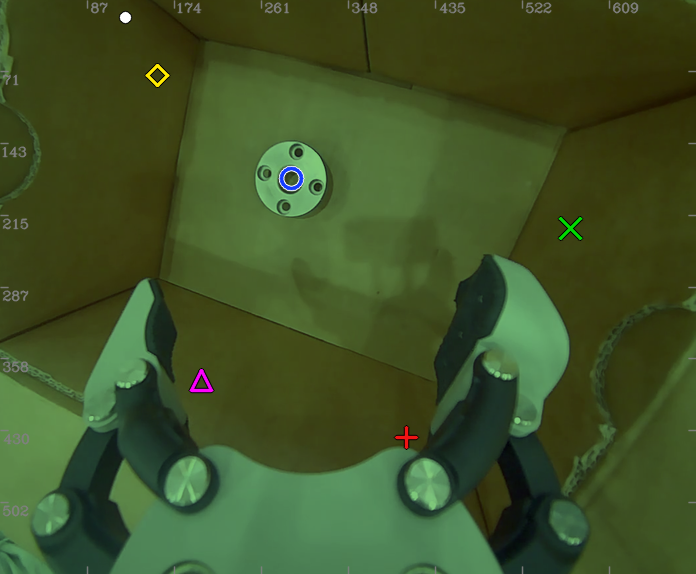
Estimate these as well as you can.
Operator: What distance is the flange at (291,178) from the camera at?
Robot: 0.250 m
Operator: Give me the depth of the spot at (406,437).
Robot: 0.212 m
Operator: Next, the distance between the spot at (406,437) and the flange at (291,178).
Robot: 0.209 m
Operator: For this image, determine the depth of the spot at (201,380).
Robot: 0.197 m
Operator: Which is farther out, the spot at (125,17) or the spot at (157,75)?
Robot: The spot at (157,75)
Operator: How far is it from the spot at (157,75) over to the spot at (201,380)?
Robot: 0.223 m
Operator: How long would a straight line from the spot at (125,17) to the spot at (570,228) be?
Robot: 0.296 m
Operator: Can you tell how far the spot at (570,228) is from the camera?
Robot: 0.182 m
